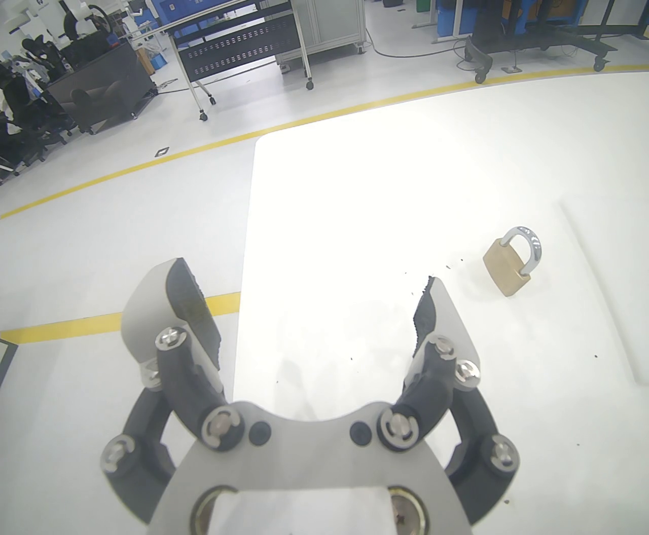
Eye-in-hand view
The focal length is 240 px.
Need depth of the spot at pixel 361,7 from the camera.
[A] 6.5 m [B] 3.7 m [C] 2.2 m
[C]
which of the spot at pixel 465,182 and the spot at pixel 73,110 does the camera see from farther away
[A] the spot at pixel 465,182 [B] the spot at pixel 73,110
[B]
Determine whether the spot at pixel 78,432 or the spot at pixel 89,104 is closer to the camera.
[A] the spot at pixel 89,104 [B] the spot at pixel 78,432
[B]
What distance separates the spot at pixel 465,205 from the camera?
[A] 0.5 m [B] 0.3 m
[B]
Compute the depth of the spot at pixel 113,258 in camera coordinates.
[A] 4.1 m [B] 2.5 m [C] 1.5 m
[C]
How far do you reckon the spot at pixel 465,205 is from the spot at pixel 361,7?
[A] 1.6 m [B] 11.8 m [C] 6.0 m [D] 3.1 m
[D]
